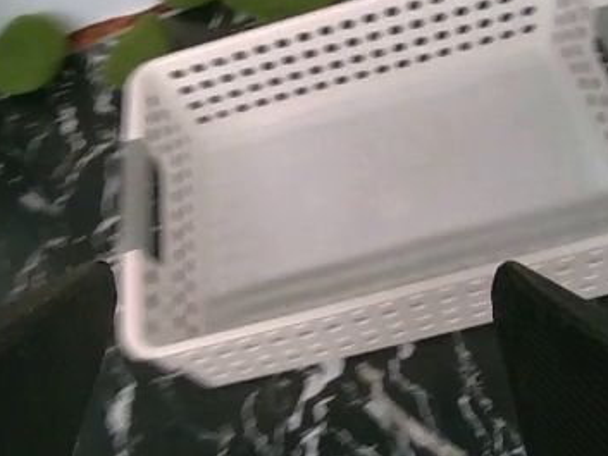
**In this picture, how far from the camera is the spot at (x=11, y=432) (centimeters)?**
10.0 centimetres

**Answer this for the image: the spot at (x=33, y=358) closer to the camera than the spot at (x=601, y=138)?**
yes

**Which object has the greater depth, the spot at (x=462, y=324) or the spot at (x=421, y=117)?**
the spot at (x=421, y=117)

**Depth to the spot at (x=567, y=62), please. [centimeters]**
42.6 centimetres

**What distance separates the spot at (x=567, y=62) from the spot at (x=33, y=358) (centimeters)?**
40.4 centimetres

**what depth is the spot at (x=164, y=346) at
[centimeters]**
33.8 centimetres

